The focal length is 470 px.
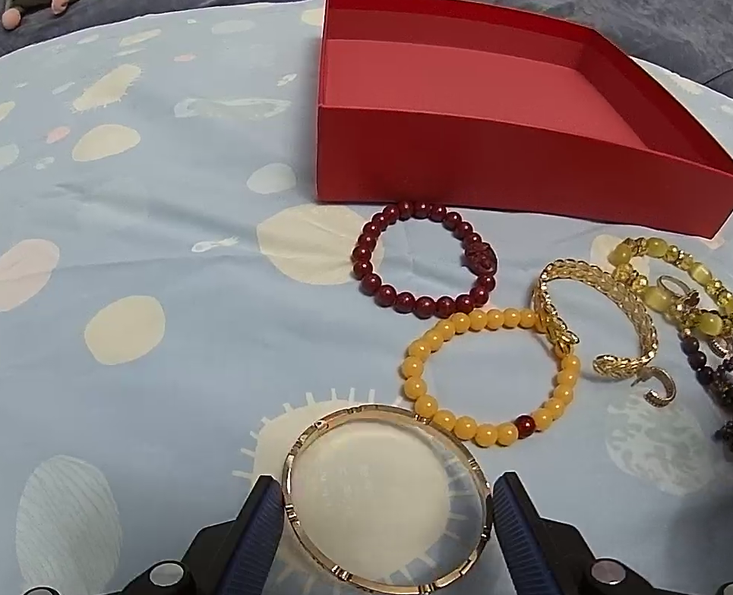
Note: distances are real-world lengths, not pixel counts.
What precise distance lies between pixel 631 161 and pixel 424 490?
17.7cm

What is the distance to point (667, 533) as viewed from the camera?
0.123 metres

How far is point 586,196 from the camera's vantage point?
21.1 centimetres

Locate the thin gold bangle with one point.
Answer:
(387, 497)

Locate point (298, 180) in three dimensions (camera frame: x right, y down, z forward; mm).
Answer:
(-34, -59, 226)

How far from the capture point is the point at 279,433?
0.142 m

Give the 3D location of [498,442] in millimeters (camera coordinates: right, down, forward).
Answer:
(43, 47, 143)

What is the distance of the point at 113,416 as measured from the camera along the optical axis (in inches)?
5.51

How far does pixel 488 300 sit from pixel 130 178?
19.2cm

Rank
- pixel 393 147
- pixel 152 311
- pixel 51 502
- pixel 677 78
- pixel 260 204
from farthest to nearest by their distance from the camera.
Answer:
pixel 677 78 → pixel 260 204 → pixel 393 147 → pixel 152 311 → pixel 51 502

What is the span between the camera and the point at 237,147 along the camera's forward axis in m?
0.243

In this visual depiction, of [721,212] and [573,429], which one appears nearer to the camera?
[573,429]

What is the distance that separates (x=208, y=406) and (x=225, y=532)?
0.066 meters

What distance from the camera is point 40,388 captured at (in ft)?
0.471

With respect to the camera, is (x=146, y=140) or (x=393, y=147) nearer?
(x=393, y=147)

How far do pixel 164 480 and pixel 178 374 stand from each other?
0.039 metres

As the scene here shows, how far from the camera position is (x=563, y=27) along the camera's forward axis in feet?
1.144

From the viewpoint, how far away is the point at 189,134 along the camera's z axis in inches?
9.91
